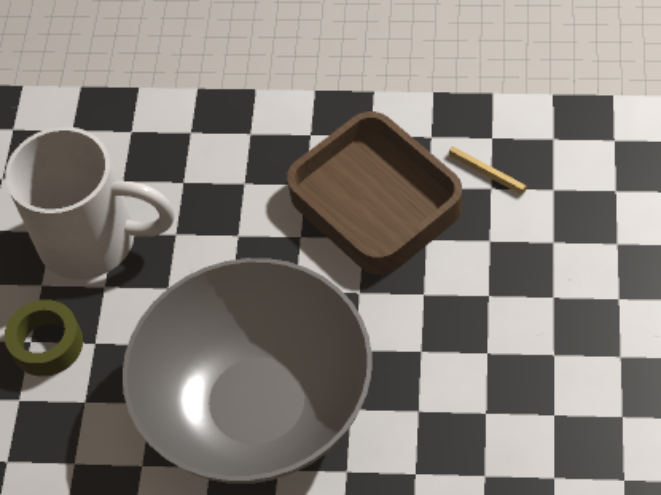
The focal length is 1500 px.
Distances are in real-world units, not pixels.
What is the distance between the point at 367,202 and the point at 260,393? 6 in
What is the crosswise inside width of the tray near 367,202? 3 in
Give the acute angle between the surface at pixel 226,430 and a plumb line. 88 deg
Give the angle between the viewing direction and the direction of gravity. 32 deg
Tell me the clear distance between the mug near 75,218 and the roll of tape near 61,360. 1 in
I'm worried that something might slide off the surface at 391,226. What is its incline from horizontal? 0 deg
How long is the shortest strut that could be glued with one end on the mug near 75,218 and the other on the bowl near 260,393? 2 in
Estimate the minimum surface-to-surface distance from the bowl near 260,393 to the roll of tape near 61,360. 2 in
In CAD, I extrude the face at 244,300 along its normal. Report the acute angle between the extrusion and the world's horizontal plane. 34 deg
